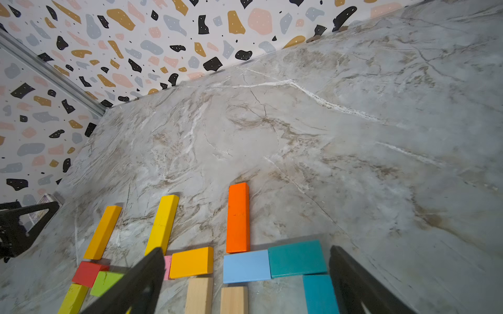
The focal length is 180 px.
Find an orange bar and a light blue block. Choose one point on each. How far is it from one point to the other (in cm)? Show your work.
Orange bar: pixel (238, 214), depth ~ 24.8 cm
Light blue block: pixel (245, 266), depth ~ 21.2 cm
Offset across the image ~ 4.9 cm
Depth offset = 24.8 - 21.2 = 3.6 cm
Total distance = sqrt(offset across the image**2 + depth offset**2) = sqrt(4.9**2 + 3.6**2) = 6.1 cm
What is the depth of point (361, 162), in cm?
23.4
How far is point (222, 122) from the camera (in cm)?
38.1
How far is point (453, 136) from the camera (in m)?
0.21
